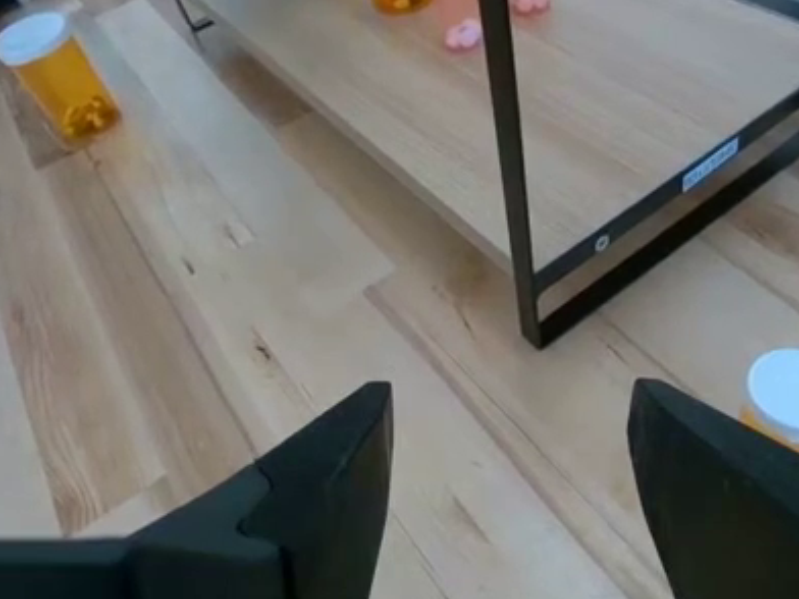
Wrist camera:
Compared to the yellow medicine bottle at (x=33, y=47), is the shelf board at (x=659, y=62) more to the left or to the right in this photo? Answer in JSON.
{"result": "right"}
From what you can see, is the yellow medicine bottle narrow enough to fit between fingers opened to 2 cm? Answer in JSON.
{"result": false}
